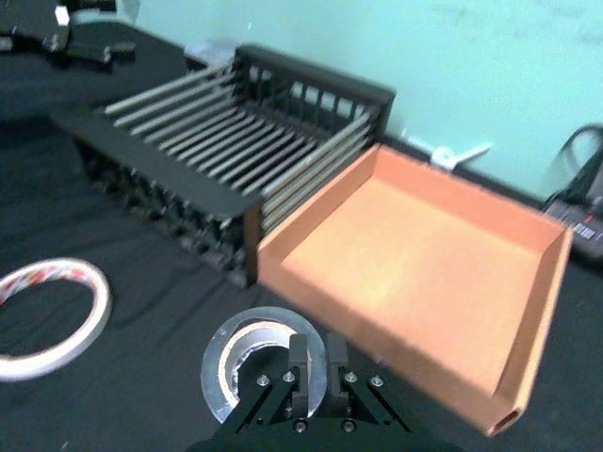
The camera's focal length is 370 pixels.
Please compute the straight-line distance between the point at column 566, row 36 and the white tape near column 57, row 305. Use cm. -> Around 49cm.
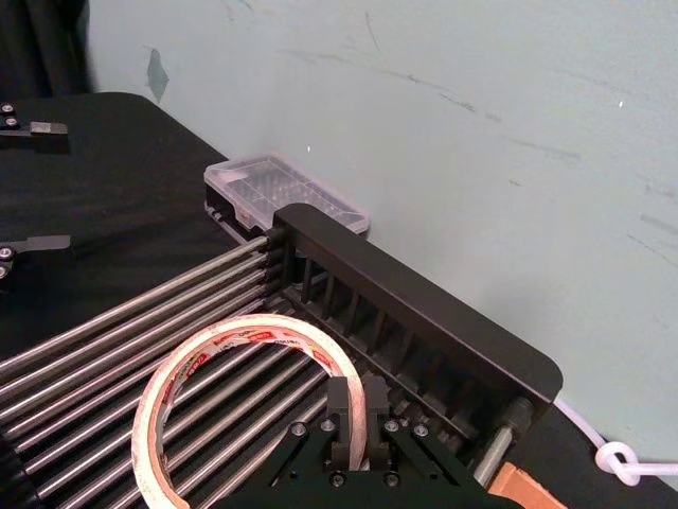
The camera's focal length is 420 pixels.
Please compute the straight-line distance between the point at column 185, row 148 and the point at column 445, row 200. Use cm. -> Around 38cm.
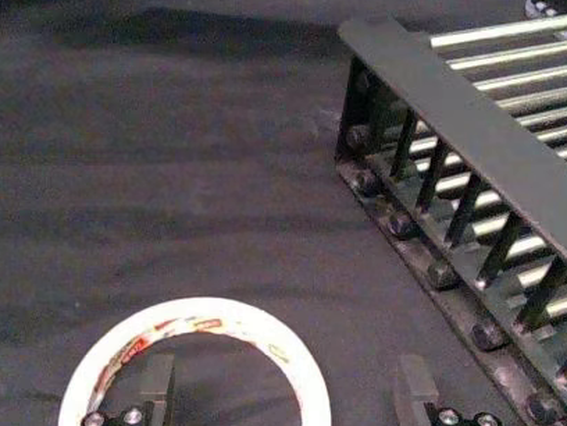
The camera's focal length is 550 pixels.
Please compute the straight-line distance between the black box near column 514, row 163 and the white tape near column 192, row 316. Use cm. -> Around 13cm.
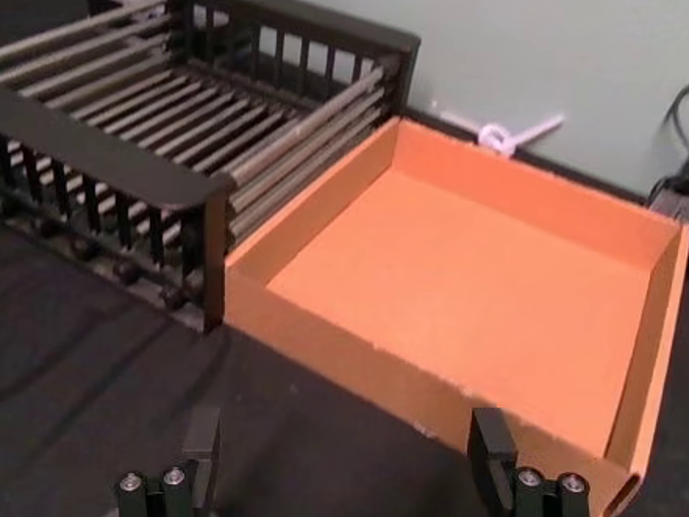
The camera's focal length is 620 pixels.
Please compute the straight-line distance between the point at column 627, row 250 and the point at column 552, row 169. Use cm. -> Around 11cm.
